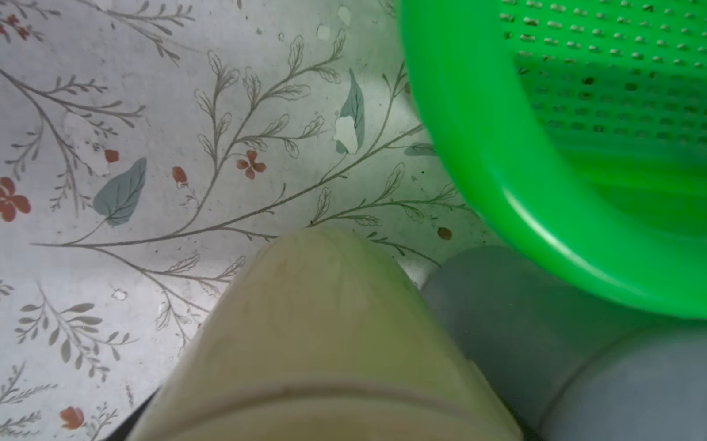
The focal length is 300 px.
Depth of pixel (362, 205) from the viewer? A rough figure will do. Pixel (362, 205) sits about 14 centimetres away.
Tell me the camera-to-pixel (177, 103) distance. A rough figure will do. Its depth is about 12 centimetres.
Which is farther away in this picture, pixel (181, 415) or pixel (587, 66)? Pixel (587, 66), it's more distant.
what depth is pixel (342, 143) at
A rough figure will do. Looks like 14 centimetres.
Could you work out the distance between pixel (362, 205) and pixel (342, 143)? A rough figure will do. Roughly 3 centimetres in a straight line.
